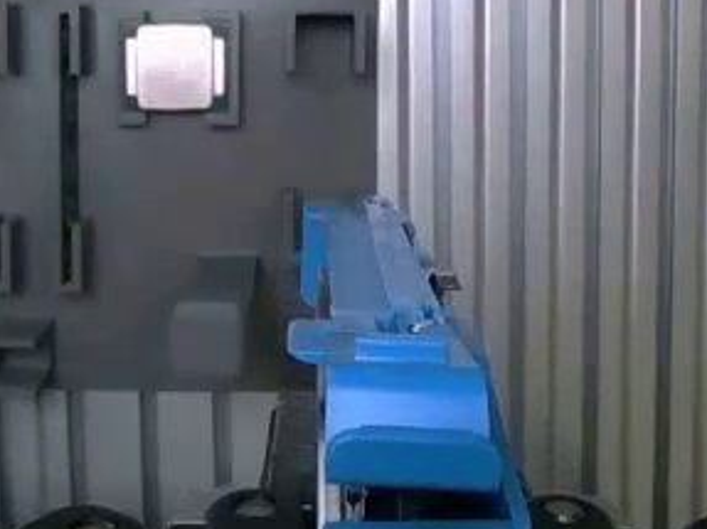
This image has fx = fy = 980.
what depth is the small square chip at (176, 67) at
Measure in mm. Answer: 490
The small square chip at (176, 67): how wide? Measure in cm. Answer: 5.1
